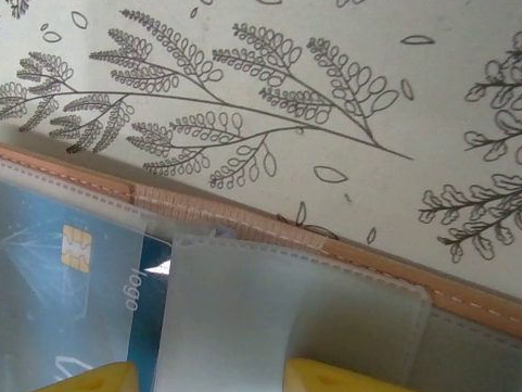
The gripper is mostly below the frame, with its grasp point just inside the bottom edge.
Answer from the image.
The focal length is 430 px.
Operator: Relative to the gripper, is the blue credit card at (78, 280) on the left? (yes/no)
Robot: yes
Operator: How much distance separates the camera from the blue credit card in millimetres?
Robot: 107
